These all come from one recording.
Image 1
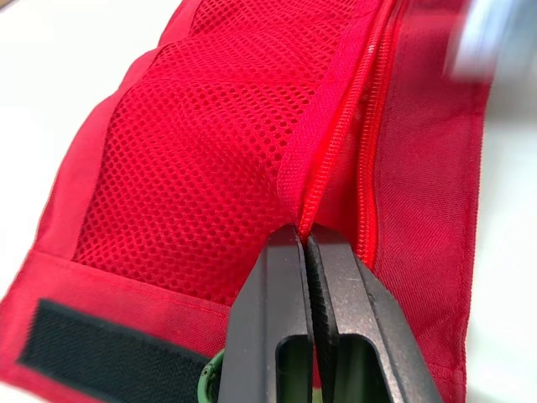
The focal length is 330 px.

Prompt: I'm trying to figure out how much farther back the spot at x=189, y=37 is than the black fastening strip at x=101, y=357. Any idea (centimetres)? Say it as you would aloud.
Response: six centimetres

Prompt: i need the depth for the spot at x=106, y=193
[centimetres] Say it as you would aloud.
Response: fourteen centimetres

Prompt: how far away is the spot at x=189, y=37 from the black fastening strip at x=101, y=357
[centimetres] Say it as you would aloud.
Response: fifteen centimetres

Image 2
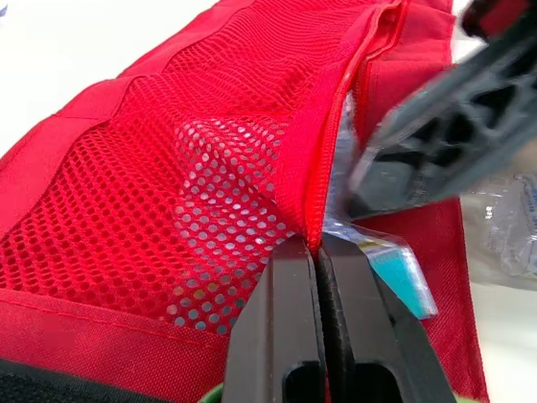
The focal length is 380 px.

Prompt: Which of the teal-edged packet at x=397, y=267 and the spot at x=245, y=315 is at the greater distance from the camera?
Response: the teal-edged packet at x=397, y=267

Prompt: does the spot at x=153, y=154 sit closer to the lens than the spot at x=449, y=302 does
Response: no

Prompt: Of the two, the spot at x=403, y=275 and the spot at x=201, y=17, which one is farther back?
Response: the spot at x=201, y=17

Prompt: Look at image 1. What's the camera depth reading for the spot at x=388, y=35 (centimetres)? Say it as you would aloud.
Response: twelve centimetres

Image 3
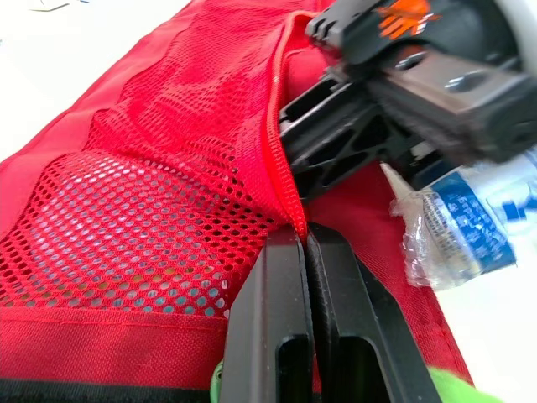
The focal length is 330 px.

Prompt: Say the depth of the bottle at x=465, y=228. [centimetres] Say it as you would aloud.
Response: ten centimetres

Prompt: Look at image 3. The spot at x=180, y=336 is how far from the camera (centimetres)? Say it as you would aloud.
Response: nine centimetres

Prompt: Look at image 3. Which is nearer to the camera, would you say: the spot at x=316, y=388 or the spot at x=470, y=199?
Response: the spot at x=316, y=388

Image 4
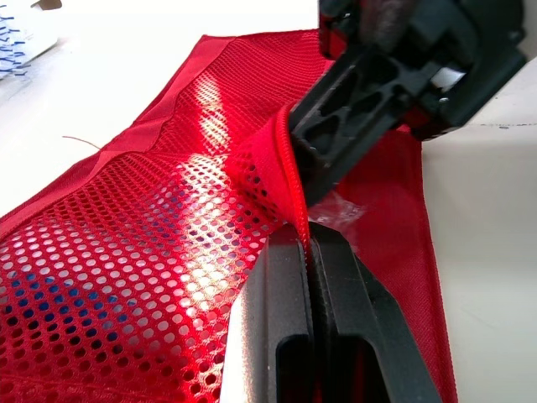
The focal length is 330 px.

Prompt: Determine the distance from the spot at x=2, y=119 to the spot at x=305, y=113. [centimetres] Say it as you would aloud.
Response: thirty centimetres

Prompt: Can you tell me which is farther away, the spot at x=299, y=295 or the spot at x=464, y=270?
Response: the spot at x=464, y=270

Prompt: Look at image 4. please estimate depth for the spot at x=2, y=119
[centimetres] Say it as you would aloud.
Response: twenty-eight centimetres

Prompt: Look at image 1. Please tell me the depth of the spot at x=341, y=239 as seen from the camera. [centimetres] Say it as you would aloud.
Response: eight centimetres

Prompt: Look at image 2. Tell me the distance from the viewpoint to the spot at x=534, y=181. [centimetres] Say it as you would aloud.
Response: thirteen centimetres

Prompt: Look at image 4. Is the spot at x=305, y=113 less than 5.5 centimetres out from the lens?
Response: no

